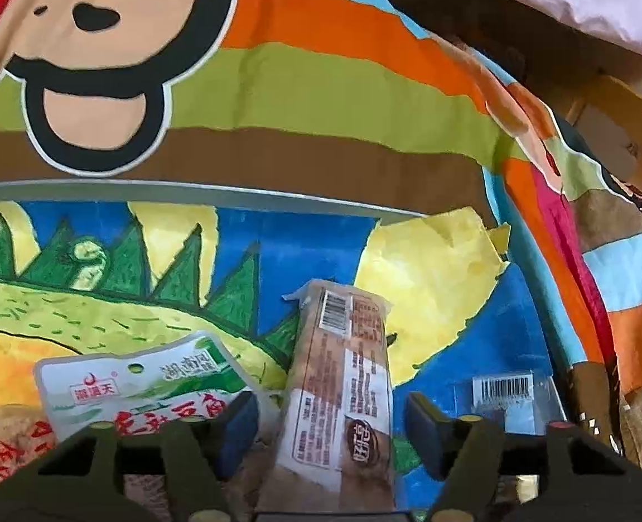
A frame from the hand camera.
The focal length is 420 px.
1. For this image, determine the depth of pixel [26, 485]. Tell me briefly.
That's 0.056 metres.
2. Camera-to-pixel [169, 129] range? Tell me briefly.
That's 0.262 metres.
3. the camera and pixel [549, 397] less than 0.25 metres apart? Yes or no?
yes
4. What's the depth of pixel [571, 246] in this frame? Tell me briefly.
0.300 metres or so.
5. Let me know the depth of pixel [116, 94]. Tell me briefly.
About 0.255 metres.
